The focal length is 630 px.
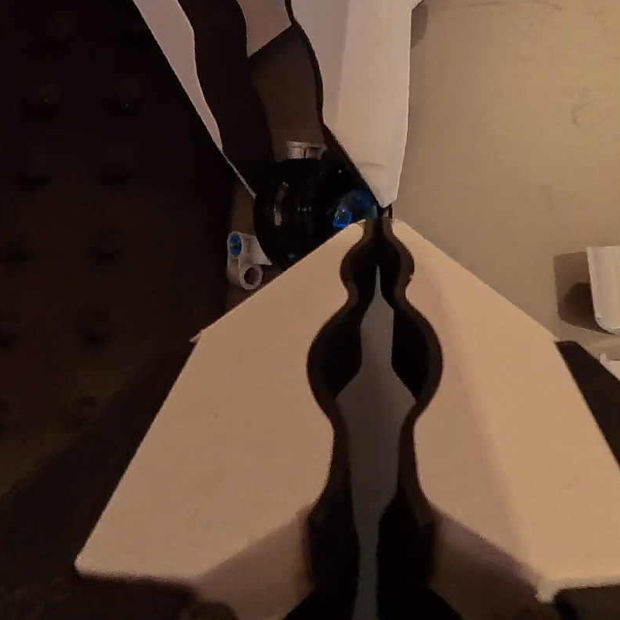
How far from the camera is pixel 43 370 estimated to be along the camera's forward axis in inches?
6.33

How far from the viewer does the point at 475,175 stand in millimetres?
179

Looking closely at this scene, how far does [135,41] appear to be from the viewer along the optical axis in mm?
182

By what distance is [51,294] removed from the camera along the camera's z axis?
0.166 meters

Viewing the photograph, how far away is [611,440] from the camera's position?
7.6 centimetres

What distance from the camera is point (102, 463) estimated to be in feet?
0.258

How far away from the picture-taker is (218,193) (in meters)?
0.174
